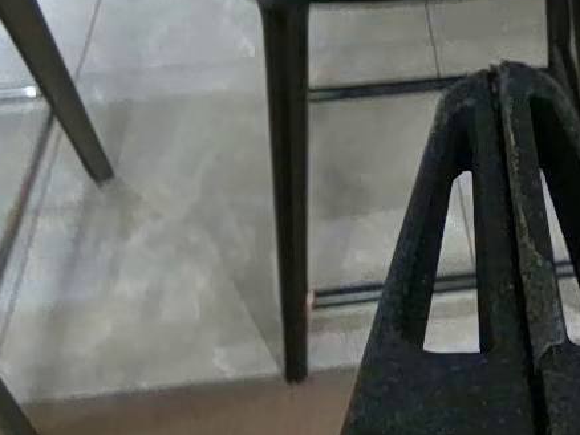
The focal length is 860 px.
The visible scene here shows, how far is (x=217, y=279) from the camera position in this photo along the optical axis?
45.60 inches

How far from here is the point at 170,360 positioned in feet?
3.58

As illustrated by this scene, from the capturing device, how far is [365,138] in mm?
1280

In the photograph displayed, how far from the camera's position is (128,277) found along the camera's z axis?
3.883ft

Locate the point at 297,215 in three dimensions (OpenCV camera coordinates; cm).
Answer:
(1.1, -0.4, 86.2)

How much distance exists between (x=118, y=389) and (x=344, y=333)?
0.27 metres

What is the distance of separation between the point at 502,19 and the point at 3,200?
0.83 meters

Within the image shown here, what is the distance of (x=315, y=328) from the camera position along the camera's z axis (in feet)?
3.55

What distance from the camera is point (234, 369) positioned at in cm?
106.5

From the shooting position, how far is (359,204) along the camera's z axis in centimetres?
119.9

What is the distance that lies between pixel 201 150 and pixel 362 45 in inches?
13.19

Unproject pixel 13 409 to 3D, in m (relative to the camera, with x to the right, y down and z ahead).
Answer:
(-0.285, 0.199, 0.995)

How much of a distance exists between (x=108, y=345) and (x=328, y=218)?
31.9 centimetres

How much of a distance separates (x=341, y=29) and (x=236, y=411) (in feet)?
2.34

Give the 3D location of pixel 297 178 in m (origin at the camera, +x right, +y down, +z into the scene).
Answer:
(0.011, -0.039, 0.829)

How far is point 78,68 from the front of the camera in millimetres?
1494

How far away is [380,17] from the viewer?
146.9 centimetres
